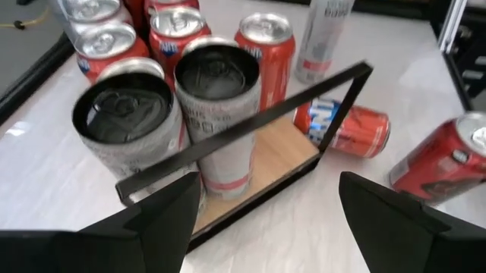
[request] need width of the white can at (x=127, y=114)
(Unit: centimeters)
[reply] 5.1
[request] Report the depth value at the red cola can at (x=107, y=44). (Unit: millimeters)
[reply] 222
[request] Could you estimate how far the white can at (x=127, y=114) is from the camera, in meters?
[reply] 0.133
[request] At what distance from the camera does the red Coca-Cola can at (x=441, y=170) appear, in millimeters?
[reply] 245
